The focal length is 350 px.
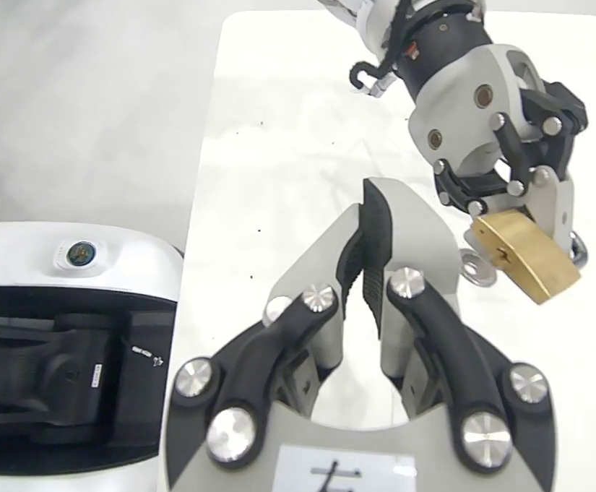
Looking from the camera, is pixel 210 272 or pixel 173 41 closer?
pixel 210 272

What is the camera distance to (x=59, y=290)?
29.74 inches

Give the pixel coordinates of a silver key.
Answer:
(474, 266)

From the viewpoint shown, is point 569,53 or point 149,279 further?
point 149,279

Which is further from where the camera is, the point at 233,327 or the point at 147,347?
the point at 147,347

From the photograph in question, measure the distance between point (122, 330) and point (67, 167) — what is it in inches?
37.24

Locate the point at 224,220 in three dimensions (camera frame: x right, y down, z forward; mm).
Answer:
(-78, -28, 388)

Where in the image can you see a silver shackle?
[577, 251]

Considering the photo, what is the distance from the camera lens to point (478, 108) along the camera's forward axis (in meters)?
0.158

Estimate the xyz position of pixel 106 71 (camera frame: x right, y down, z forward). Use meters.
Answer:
(-0.905, -0.815, 1.605)

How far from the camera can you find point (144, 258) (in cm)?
83.1

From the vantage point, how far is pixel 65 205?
4.532 ft

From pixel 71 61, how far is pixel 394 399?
6.846 feet

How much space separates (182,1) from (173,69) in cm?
50.5

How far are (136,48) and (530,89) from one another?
195.1 centimetres

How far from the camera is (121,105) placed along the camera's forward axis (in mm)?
1520

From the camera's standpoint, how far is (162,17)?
168.6 cm

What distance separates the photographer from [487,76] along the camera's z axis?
0.150 meters

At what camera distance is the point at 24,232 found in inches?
31.67
